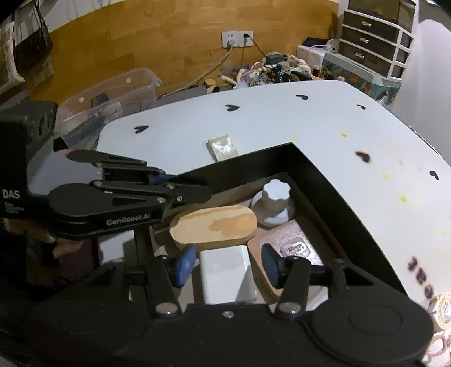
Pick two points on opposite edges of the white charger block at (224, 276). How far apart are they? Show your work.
Physical size ~ 4.3 cm
Endpoints: (201, 280), (252, 273)
Size in pixels = sqrt((252 - 201)**2 + (280 - 273)**2) = 51 px
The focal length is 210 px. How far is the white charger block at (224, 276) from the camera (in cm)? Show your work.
Distance from the camera = focal length * physical size / size in pixels = 210 * 4.3 / 51 = 17.7 cm
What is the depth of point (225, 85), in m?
0.884
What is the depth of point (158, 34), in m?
0.687
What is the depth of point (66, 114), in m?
0.569
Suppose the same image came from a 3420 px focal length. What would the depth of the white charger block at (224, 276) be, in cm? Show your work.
Distance from the camera = focal length * physical size / size in pixels = 3420 * 4.3 / 51 = 288.4 cm
